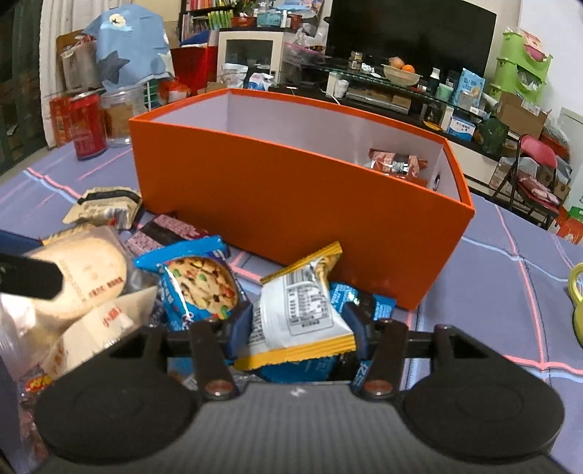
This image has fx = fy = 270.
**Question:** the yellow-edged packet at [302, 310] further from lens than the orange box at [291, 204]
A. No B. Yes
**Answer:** A. No

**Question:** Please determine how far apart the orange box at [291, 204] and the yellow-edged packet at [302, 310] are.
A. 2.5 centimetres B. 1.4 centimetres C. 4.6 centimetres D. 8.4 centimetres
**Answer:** D. 8.4 centimetres

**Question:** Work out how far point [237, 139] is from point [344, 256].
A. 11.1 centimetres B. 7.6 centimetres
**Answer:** A. 11.1 centimetres

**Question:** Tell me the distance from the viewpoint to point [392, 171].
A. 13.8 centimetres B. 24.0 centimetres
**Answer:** B. 24.0 centimetres

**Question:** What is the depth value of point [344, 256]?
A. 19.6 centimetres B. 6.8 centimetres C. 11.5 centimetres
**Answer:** A. 19.6 centimetres

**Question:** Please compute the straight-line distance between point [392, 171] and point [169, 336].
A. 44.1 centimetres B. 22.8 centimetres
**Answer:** B. 22.8 centimetres

